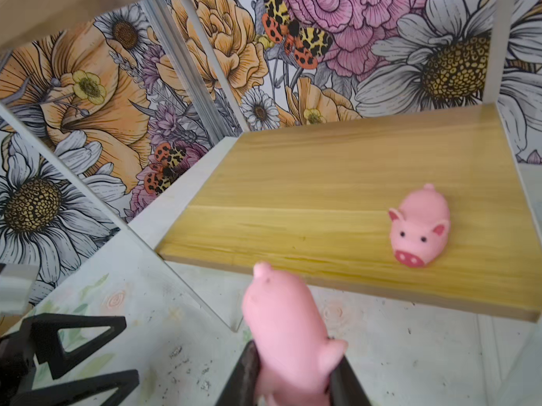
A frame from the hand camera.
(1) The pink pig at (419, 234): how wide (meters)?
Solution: 0.039 m.
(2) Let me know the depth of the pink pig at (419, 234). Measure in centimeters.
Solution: 14.7 cm.
